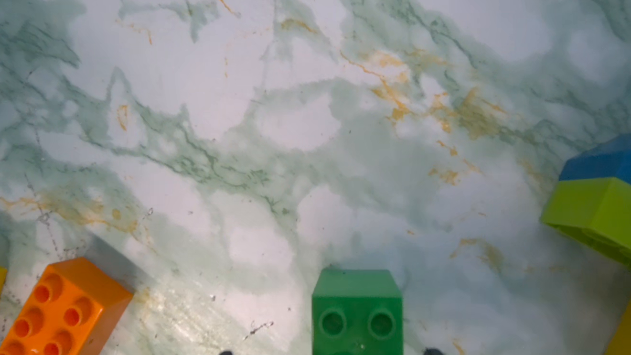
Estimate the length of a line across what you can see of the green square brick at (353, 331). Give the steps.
Actual size ≈ 3.1 cm
Opposite edges: (312, 331), (403, 331)
Size in pixels = 403 - 312 = 91 px
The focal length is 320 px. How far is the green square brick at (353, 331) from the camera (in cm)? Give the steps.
Distance = focal length · actual size / size in pixels = 320 · 3.1 / 91 = 10.9 cm
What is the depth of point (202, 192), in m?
0.15
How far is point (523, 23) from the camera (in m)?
0.15
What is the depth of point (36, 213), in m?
0.16
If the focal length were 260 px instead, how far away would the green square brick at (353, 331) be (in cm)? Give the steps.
Distance = focal length · actual size / size in pixels = 260 · 3.1 / 91 = 8.9 cm
